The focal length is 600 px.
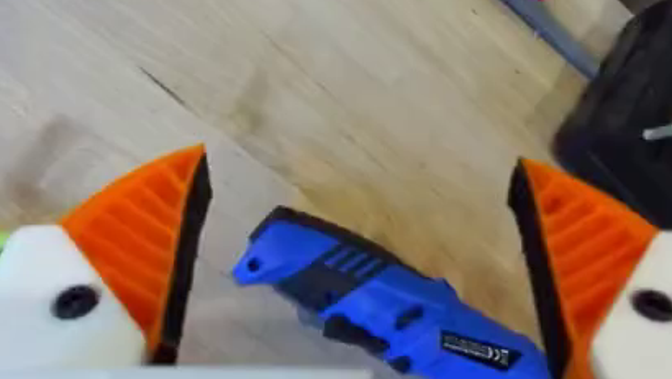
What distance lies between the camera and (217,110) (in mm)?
335

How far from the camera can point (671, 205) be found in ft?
1.278

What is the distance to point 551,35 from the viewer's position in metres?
0.449

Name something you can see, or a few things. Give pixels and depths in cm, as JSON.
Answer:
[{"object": "blue screwdriver", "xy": [390, 317], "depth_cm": 30.7}]

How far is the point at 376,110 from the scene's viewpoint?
1.234 feet

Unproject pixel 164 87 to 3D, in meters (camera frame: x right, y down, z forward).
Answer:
(-0.093, -0.056, 0.327)

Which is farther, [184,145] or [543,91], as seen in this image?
[543,91]

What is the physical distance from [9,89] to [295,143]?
148 millimetres

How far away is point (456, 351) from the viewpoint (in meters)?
0.309

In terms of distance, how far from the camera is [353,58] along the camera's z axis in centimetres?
37.8

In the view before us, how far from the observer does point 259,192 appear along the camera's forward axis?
0.335m

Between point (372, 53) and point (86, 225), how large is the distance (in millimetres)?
263

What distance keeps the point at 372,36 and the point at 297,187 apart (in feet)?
0.384

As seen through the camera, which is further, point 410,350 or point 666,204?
point 666,204

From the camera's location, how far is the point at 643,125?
382mm

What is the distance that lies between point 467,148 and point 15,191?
0.868ft

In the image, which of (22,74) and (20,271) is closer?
(20,271)

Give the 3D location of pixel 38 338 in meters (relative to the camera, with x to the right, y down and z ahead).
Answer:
(-0.057, 0.028, 0.119)
